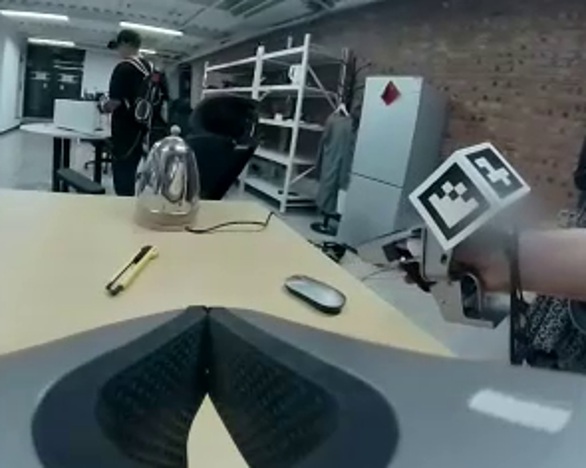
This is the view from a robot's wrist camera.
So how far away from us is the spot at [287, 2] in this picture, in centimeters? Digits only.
313.0

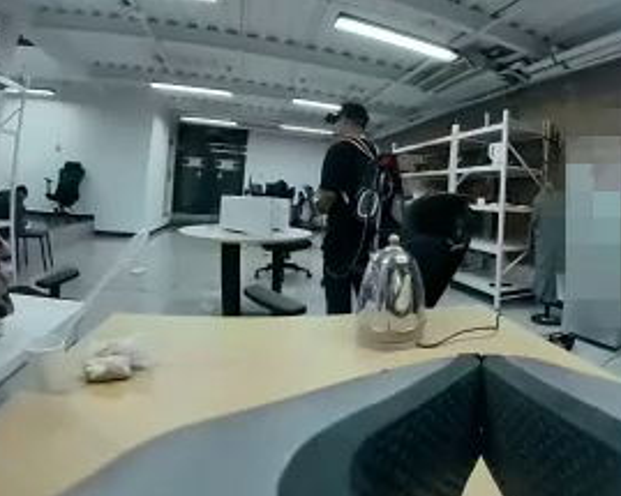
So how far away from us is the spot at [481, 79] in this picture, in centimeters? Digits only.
345.6

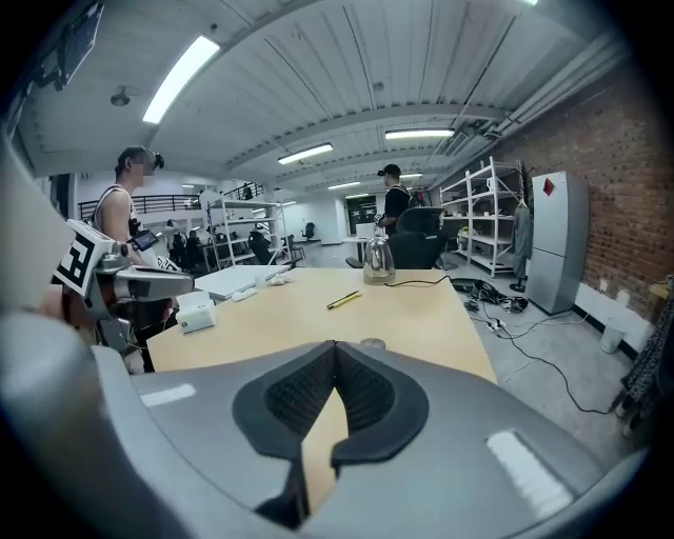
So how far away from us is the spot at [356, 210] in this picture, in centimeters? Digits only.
517.5

